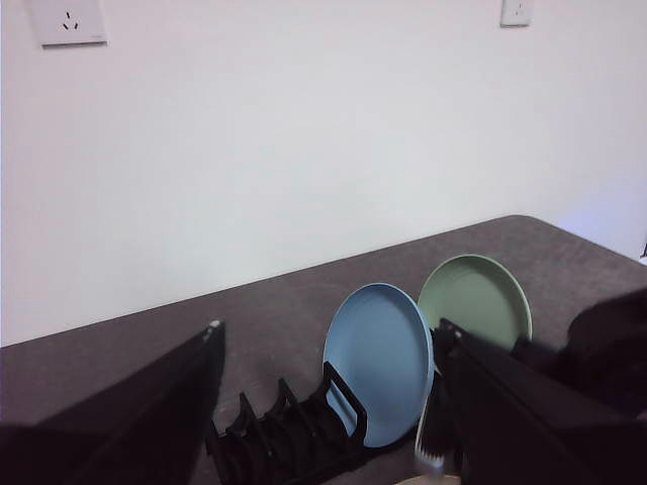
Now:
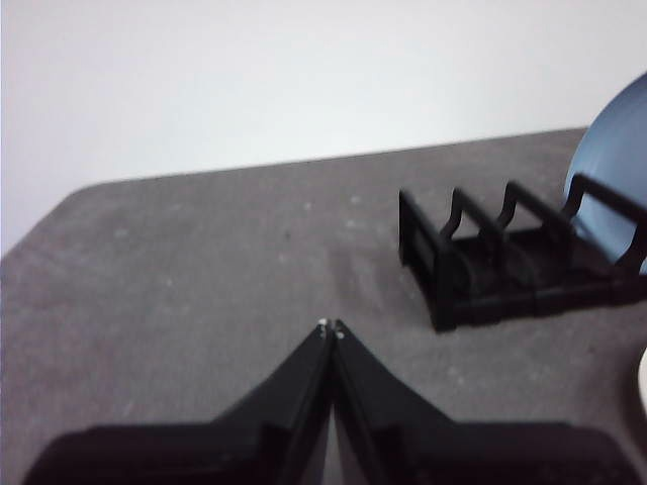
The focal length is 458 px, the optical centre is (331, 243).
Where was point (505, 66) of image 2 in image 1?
[287, 224]
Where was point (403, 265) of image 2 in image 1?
[208, 454]
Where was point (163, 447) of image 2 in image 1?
on the gripper
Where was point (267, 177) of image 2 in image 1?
[82, 348]
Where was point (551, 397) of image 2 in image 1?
out of view
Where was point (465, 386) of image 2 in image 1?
out of view
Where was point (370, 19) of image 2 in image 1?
[168, 204]
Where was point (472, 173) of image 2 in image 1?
[268, 324]
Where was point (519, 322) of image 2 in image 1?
out of view
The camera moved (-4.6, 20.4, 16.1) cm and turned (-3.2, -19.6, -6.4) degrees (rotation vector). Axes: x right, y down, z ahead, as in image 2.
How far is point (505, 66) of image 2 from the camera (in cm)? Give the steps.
Same point in image 1: (287, 224)
Lens distortion: small
Corrected for the turn = (287, 224) rotated by (3.2, 19.6, 6.4) degrees = (450, 201)
Disparity in y = 201 - 66 = 135 px
Pixels from centre = 201 - 243 = -42 px
Depth = (focal length * move down - pixels from centre * move ahead) / disparity = (458 * 20.4 - (-42) * 16.1) / 135 = (9343.2 - (-676.2)) / 135 = 10019.4 / 135 = 74.2 cm
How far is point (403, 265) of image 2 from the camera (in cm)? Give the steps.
Same point in image 1: (208, 454)
Lens distortion: small
Corrected for the turn = (208, 454) rotated by (3.2, 19.6, 6.4) degrees = (348, 411)
Disparity in y = 411 - 265 = 146 px
Pixels from centre = 411 - 243 = 168 px
Depth = (focal length * move down - pixels from centre * move ahead) / disparity = (458 * 20.4 - 168 * 16.1) / 146 = (9343.2 - 2704.8) / 146 = 6638.4 / 146 = 45.5 cm
